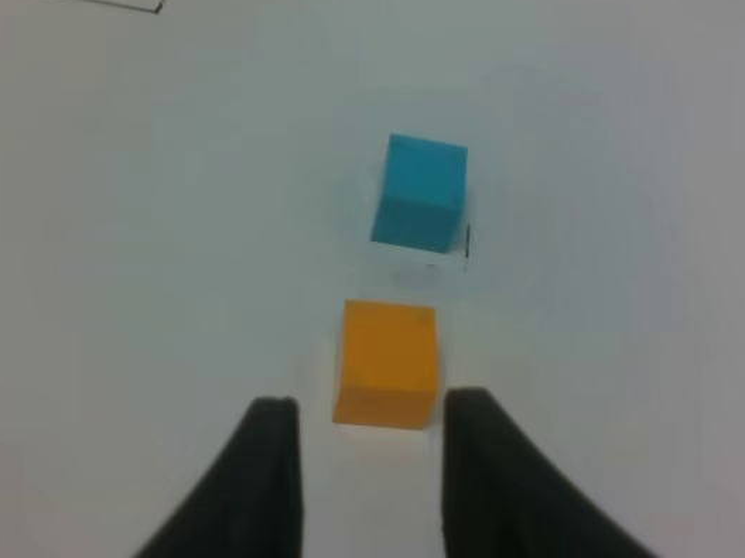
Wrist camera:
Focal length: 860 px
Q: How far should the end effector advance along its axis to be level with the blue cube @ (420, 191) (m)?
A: 0.285 m
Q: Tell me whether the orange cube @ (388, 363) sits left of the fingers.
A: no
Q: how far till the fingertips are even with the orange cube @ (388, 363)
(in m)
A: 0.201 m
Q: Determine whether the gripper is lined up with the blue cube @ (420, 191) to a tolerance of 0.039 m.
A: no
